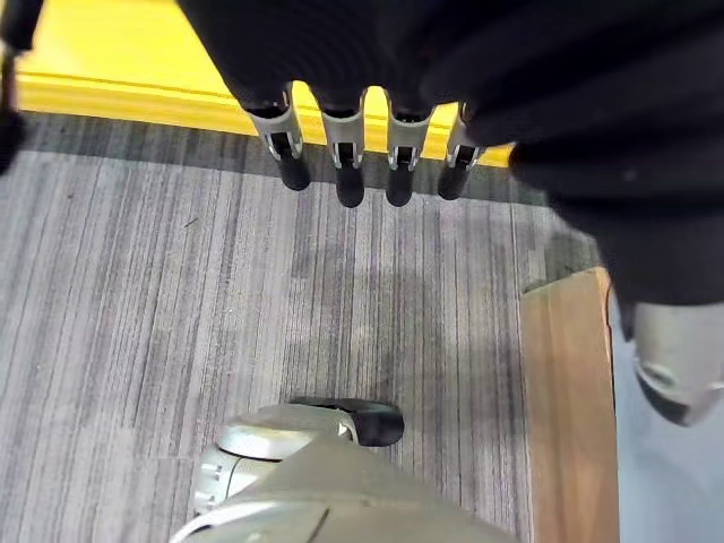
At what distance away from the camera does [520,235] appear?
2.038 feet

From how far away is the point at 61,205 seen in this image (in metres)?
0.57

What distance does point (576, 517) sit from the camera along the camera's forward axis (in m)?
0.51

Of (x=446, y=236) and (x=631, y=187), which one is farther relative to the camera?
(x=446, y=236)

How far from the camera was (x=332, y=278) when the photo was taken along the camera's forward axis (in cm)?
58.9

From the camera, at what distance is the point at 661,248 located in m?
0.06

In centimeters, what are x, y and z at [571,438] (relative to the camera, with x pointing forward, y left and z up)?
(53.7, -30.5, -21.6)

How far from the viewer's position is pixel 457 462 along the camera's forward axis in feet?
1.77

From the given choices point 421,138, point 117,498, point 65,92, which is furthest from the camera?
point 117,498

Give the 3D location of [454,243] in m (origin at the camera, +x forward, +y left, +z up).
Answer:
(0.617, -0.148, 0.089)

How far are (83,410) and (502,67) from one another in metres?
0.67

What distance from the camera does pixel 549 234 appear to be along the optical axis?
2.035 feet

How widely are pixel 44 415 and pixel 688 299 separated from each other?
70.9 centimetres

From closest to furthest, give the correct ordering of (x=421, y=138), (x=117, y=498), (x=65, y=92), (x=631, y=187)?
1. (x=631, y=187)
2. (x=421, y=138)
3. (x=65, y=92)
4. (x=117, y=498)

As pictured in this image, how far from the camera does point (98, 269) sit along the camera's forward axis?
559 mm

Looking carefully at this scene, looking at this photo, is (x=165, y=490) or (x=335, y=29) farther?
(x=165, y=490)

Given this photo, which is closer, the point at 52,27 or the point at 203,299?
the point at 52,27

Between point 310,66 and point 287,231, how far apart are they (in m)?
0.55

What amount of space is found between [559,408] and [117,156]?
0.83 m

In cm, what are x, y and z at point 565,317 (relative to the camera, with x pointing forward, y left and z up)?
(57.8, -31.8, -3.7)

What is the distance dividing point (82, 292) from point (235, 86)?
0.62 meters

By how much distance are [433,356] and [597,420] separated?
25.7cm

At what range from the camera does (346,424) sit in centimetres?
43.3
